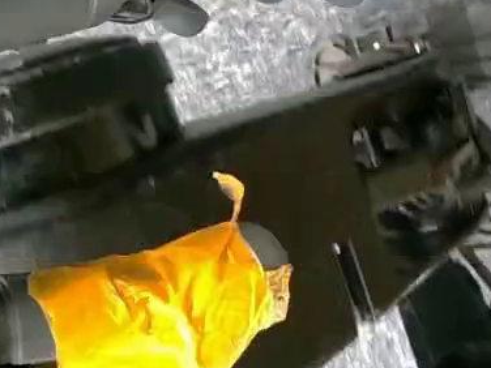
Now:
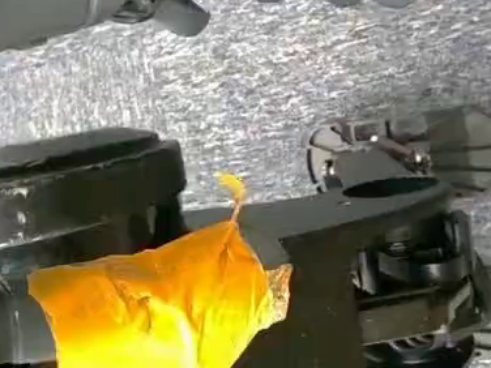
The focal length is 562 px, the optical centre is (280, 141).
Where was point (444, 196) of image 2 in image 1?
[435, 62]
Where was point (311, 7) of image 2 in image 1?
out of view
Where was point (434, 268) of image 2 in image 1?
[432, 130]
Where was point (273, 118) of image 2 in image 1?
[275, 45]
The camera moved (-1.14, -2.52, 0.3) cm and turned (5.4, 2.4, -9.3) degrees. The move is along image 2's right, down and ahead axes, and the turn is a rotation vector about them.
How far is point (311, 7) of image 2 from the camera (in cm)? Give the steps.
Match in image 1: out of view, so can't triangulate
Depth ~ 63.1 cm
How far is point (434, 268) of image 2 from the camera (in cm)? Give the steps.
Match in image 1: (432, 130)
Lens distortion: small
Corrected for the turn = (432, 130) rotated by (-5.4, -2.4, 9.3) degrees = (403, 205)
Parallax in y = 205 - 268 = -63 px
Pixels from centre = 205 - 141 = 64 px
Depth = (focal length * move down - pixels from centre * move ahead) / parallax = (562 * (-2.52) - 64 * 0.3) / (-63) = (-1416.24 - 19.2) / (-63) = -1435.44 / (-63) = 22.8 cm
